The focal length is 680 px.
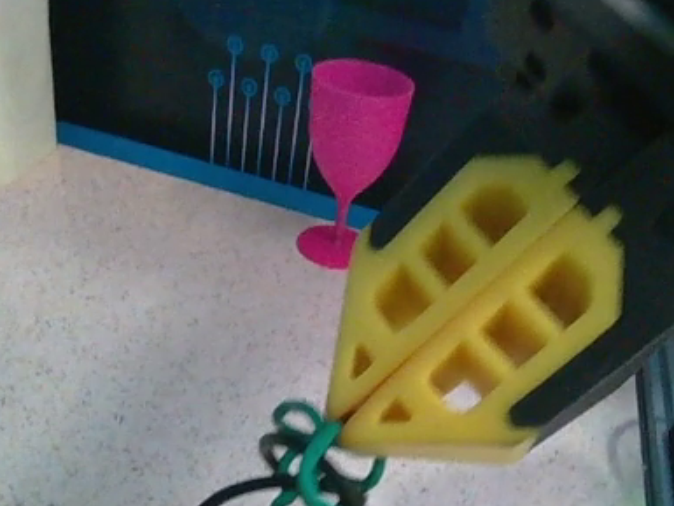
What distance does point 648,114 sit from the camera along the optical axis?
11.8cm

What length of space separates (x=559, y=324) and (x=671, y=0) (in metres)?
0.06

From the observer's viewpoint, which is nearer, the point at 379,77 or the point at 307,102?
the point at 379,77

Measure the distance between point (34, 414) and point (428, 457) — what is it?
1.272 feet

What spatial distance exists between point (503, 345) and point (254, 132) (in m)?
0.65

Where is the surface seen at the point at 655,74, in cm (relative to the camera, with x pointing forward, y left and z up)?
(11.5, -5.4, 3.0)

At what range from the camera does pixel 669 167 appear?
0.356ft

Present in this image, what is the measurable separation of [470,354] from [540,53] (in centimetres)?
6.2

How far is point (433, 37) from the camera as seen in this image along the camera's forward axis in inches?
25.19

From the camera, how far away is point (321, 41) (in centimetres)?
67.4

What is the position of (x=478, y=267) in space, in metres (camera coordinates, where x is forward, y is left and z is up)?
(0.120, -0.025, -0.003)

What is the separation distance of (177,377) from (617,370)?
420 mm

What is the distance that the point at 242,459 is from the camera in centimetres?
43.6

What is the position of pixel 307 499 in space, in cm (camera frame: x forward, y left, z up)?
(12.9, 0.6, -4.8)

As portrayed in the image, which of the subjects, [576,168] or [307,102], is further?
[307,102]

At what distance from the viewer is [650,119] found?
118 mm

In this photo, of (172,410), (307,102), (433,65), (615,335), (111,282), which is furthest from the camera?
(307,102)

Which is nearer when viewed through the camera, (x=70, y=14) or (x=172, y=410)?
(x=172, y=410)

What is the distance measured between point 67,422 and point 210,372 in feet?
0.34

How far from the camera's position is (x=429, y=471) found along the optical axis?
446 millimetres

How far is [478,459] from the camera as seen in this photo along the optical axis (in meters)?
0.12

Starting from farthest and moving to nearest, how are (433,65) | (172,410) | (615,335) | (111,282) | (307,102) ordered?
1. (307,102)
2. (433,65)
3. (111,282)
4. (172,410)
5. (615,335)

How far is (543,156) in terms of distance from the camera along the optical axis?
119 millimetres
